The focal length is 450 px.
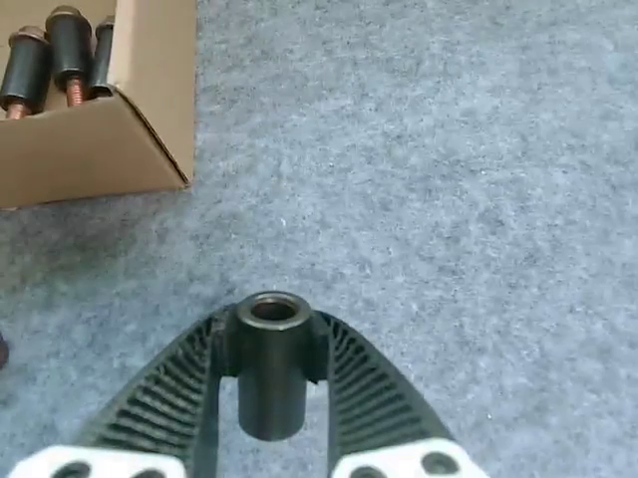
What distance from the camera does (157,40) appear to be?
0.175 meters

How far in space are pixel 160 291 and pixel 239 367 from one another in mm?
90

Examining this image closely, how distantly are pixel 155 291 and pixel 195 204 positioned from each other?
42mm

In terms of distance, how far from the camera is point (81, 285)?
7.59 inches

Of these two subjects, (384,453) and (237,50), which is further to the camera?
(237,50)

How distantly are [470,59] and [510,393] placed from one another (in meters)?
0.154

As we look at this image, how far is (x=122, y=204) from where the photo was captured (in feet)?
0.673

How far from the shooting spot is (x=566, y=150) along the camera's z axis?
19.7 centimetres

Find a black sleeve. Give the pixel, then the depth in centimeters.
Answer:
(271, 353), 10.9 centimeters

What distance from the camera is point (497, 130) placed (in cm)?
20.4

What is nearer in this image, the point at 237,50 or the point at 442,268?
the point at 442,268

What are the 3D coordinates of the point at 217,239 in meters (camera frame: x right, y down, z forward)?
(-0.047, 0.000, 0.195)

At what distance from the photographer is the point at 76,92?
206 mm

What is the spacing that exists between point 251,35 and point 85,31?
0.080 meters

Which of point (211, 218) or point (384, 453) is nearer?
point (384, 453)

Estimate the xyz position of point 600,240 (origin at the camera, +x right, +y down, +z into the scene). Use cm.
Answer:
(11.0, 0.0, 18.1)

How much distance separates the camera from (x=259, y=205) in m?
0.199

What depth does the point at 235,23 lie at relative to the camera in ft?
0.793
